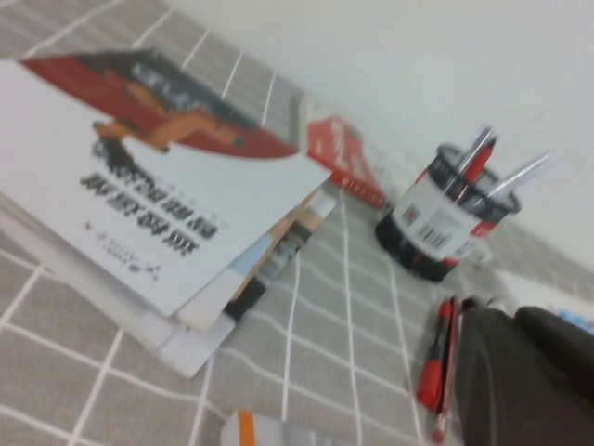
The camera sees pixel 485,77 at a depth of 73.5 centimetres.
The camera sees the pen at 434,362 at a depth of 40.3 centimetres.
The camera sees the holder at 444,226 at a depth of 49.5 centimetres.
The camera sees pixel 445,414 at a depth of 37.2 centimetres.
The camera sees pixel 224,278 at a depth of 33.0 centimetres.
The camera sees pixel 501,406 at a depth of 7.6 centimetres.
